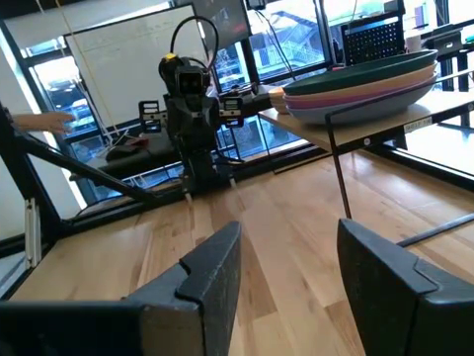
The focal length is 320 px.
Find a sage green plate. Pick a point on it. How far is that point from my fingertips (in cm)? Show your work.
Where the fingertips would meet: pixel (290, 233), depth ≈ 10.9 cm
Sage green plate: pixel (379, 69), depth ≈ 33.0 cm
Forward = object depth − fingertip depth = 33.0 − 10.9 = 22.1 cm
Right of the fingertips ≈ 11.4 cm
Down from the fingertips ≈ -13.2 cm
Distance = √(forward² + right² + down²) = √(22.1² + 11.4² + (-13.2)²) = 28.2 cm
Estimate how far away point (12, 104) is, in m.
2.215
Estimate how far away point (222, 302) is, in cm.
7.3
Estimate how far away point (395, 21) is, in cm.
186.6
